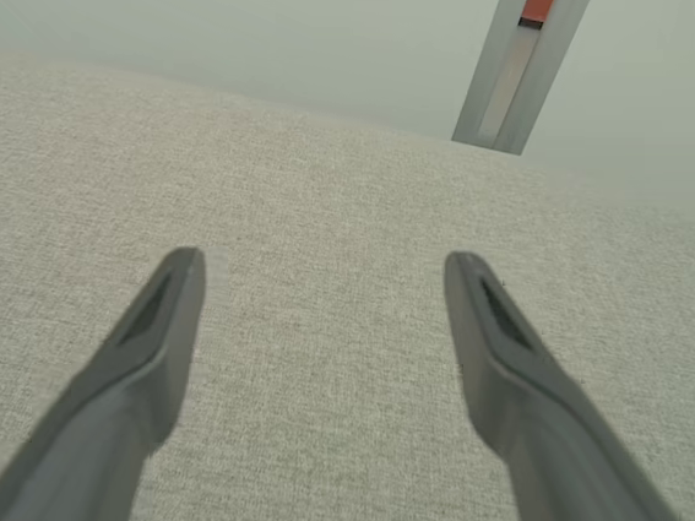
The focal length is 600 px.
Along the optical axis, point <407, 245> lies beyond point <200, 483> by 12.7 cm.
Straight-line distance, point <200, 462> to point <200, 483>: 0.8 cm.
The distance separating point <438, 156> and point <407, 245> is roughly 14.2 cm.
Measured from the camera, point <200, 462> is 20.8 cm away.
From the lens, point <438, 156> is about 44.8 cm away.
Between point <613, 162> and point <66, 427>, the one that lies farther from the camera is point <613, 162>.
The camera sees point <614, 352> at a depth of 29.7 cm.
